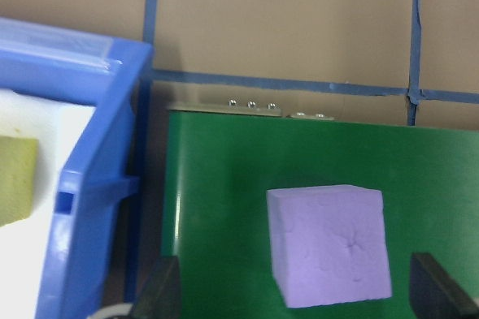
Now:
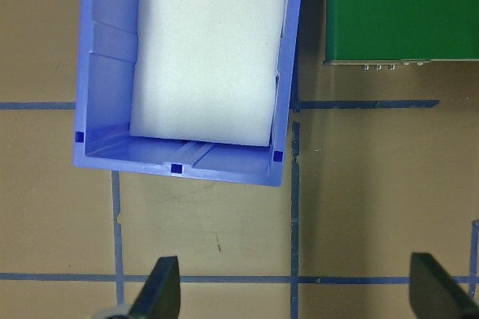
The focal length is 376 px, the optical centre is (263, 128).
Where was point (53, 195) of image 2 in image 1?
out of view
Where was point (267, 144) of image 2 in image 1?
out of view
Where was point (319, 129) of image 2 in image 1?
out of view
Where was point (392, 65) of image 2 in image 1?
out of view
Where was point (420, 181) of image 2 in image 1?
out of view
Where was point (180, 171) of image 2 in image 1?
out of view
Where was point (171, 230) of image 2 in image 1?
out of view
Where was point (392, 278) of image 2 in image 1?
out of view
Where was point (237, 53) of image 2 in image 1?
[20, 290]
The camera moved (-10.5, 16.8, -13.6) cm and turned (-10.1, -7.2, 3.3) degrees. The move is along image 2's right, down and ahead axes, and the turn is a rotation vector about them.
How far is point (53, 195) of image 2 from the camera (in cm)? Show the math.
In image 1: out of view, so can't triangulate
Depth ≈ 51.2 cm
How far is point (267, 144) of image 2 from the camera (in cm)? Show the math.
In image 1: out of view, so can't triangulate
Depth ≈ 46.2 cm
